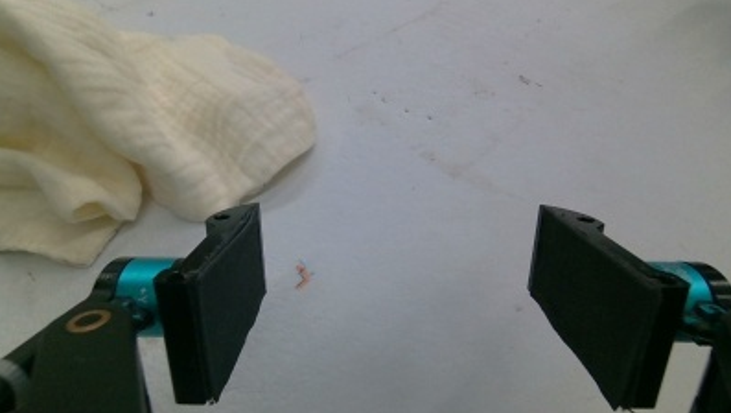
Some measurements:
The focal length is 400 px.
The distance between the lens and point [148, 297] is 7.5 cm.
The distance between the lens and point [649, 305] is 6.6 cm.
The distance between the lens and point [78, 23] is 15.6 cm.
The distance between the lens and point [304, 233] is 18.1 cm.
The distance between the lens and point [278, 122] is 19.4 cm.
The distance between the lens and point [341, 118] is 23.2 cm.
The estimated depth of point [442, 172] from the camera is 20.7 cm.
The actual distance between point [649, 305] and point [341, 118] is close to 18.9 cm.
